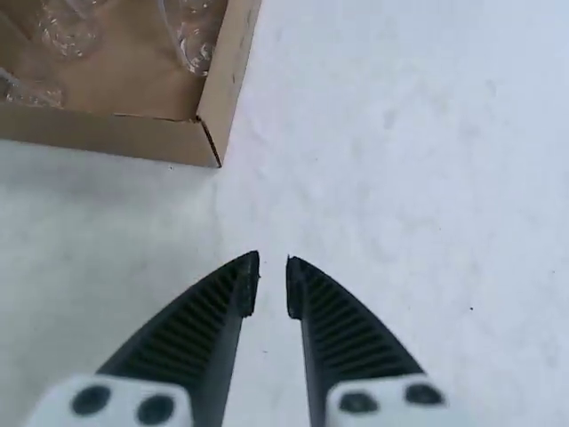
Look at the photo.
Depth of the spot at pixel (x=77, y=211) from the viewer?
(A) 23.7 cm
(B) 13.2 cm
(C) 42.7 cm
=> A
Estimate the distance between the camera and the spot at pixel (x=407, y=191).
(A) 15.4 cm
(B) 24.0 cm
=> B
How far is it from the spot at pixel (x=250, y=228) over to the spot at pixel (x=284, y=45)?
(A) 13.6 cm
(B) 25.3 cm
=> A
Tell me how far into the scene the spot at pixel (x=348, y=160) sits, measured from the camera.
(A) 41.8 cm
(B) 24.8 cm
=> B
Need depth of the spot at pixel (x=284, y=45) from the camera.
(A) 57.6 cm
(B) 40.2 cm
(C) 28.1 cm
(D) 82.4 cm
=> C
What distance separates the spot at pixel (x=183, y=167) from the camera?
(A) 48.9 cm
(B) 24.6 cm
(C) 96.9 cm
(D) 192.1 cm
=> B
